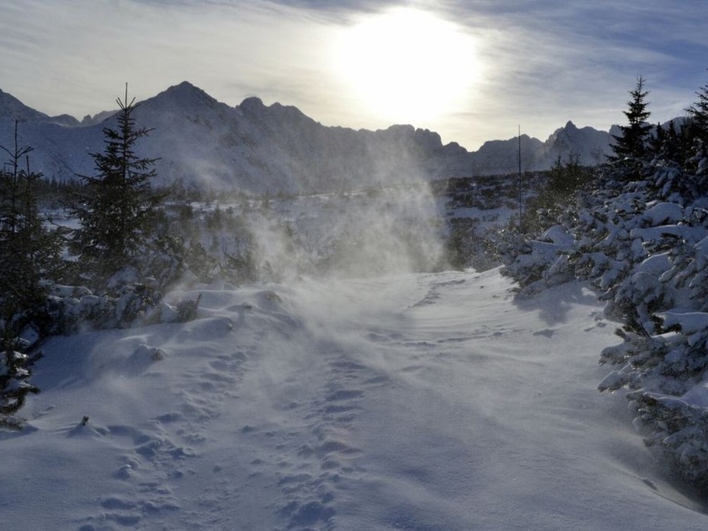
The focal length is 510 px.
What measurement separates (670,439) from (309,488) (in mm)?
2336

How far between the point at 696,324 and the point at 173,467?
4.10 metres

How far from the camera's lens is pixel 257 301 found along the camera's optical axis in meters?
8.58

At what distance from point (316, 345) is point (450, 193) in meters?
31.8

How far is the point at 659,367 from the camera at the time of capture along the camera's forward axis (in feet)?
13.2

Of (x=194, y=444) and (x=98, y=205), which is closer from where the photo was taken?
(x=194, y=444)

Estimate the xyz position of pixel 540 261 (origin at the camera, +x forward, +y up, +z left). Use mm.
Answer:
(9654, 82, -3566)

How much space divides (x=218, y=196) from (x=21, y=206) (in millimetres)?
30048

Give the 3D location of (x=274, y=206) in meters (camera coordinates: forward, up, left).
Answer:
(33.89, 3.85, 5.18)

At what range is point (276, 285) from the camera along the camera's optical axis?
10981 millimetres

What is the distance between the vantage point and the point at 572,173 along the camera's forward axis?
2227 cm

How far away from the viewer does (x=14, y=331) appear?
5930mm

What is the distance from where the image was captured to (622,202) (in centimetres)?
913

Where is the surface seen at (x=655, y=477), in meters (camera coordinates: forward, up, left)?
(3.34, -1.41, -2.01)

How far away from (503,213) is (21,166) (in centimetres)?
7847

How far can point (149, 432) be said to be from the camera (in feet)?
13.7

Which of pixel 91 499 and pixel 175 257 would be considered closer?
pixel 91 499

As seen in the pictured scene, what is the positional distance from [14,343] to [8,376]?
2.64 feet

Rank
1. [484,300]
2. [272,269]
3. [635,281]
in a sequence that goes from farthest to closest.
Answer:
[272,269], [484,300], [635,281]

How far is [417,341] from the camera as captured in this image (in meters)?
7.03

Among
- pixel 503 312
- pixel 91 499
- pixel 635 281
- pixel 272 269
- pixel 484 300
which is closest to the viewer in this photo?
pixel 91 499

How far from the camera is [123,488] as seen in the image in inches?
132

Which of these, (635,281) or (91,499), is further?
(635,281)
